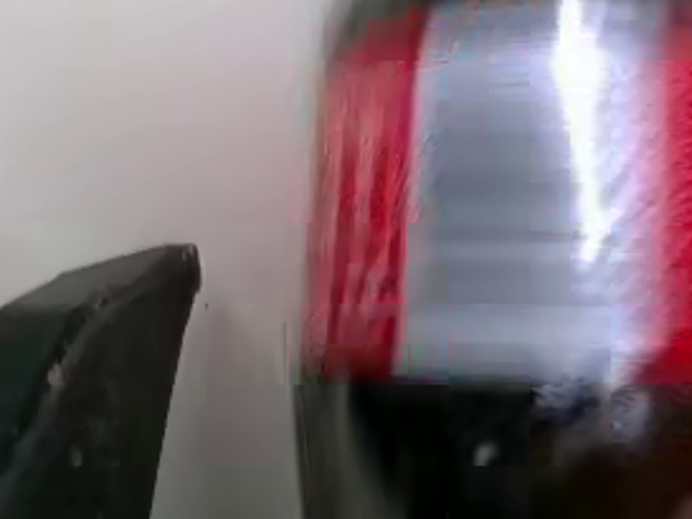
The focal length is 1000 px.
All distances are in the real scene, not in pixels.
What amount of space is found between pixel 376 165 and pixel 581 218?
0.019m

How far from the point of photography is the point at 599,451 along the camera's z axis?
0.077 metres

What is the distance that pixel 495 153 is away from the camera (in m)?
0.082

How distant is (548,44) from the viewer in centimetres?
8.2

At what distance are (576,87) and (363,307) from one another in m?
0.026

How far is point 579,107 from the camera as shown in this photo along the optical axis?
81 mm

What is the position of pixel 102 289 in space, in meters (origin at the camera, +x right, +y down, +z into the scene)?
(-0.019, 0.002, 0.082)

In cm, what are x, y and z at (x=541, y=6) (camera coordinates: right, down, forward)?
(1.7, -2.2, 8.3)

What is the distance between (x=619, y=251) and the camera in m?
0.079

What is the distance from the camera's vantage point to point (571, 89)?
0.081 meters

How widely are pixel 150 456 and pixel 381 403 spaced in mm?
22

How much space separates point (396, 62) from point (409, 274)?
0.061 feet

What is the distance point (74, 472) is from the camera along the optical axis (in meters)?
0.074

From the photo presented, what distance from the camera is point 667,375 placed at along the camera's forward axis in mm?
78

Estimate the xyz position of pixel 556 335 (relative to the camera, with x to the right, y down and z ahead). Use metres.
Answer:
(0.017, 0.006, 0.078)

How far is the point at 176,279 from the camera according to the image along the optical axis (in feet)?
0.319
